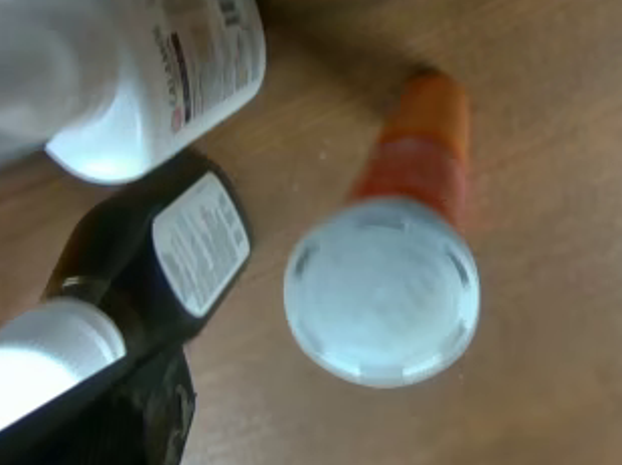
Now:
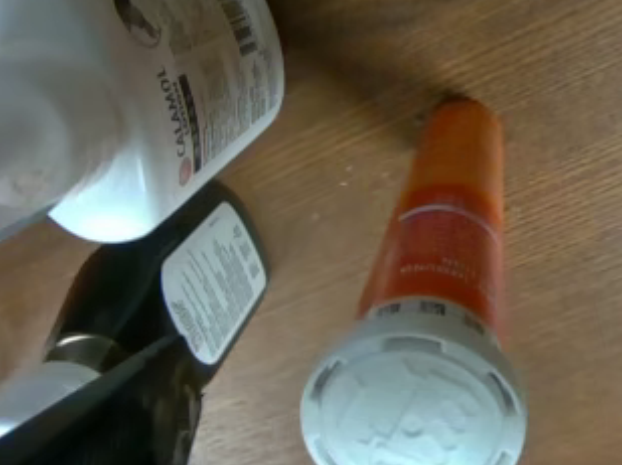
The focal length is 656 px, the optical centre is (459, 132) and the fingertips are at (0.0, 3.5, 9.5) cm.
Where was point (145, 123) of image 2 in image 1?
[141, 73]
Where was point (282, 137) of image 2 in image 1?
[264, 112]
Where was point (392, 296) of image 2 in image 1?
[363, 197]
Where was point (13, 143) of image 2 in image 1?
[29, 73]
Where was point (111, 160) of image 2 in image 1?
[111, 101]
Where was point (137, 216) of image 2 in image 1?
[133, 157]
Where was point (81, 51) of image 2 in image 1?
[86, 2]
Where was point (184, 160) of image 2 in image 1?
[175, 109]
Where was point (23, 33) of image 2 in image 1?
out of view
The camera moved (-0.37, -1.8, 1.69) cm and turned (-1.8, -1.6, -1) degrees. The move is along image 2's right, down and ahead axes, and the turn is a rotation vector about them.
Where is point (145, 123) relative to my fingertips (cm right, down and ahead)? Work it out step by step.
Match in image 1: (141, 73)
Lens distortion: small
Without the rotation = (141, 73) rotated by (1.8, 1.6, 1) degrees = (164, 48)
Parallax in y = 48 − 123 = -75 px
Pixels from centre = 48 − 132 = -84 px
Depth = (focal length × move down − pixels from centre × move ahead) ÷ parallax = (656 × (-1.8) − (-84) × 1.69) ÷ (-75) = (-1180.8 − (-141.96)) ÷ (-75) = -1038.84 ÷ (-75) = 13.9 cm
Right of the camera = (x − centre x) × depth ÷ focal length = (145 − 459) × 13.9 ÷ 656 = -6.7 cm
Down from the camera = (y − centre y) × depth ÷ focal length = (123 − 132) × 13.9 ÷ 656 = -0.2 cm
Offset = (right, down, depth) − fingertips = (-6.7, -0.2, 13.9) − (0.0, 3.5, 9.5) = (-6.7, -3.7, 4.4) cm
Between the fingers? no
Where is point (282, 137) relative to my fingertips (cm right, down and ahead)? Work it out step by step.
Match in image 1: (264, 112)
Lens distortion: small
Without the rotation = (264, 112) rotated by (1.8, 1.6, 1) degrees = (284, 88)
Parallax in y = 88 − 137 = -49 px
Pixels from centre = 88 − 132 = -44 px
Depth = (focal length × move down − pixels from centre × move ahead) ÷ parallax = (656 × (-1.8) − (-44) × 1.69) ÷ (-49) = (-1180.8 − (-74.36)) ÷ (-49) = -1106.44 ÷ (-49) = 22.6 cm
Right of the camera = (x − centre x) × depth ÷ focal length = (282 − 459) × 22.6 ÷ 656 = -6.1 cm
Down from the camera = (y − centre y) × depth ÷ focal length = (137 − 132) × 22.6 ÷ 656 = 0.2 cm
Offset = (right, down, depth) − fingertips = (-6.1, 0.2, 22.6) − (0.0, 3.5, 9.5) = (-6.1, -3.3, 13.1) cm
Between the fingers? no
